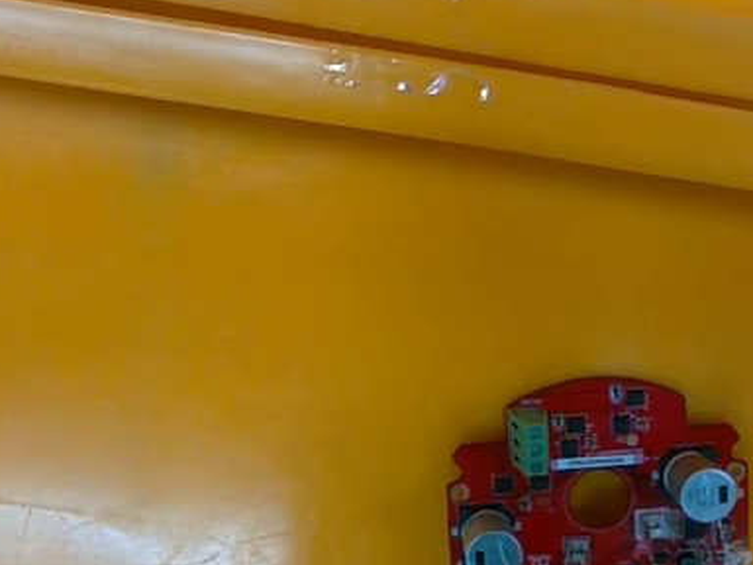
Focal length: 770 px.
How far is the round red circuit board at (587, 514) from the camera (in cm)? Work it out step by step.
Real span ≈ 9.1 cm
Edge pixels: (449, 530), (747, 497)
Span in the image = √((747 − 449)² + (530 − 497)²) = 300 px
Distance from the camera = focal length × real span ÷ span in the image = 770 × 9.1 ÷ 300 = 23.4 cm
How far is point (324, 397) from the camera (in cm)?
23.0
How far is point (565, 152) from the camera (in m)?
0.149
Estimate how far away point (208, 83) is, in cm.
14.4
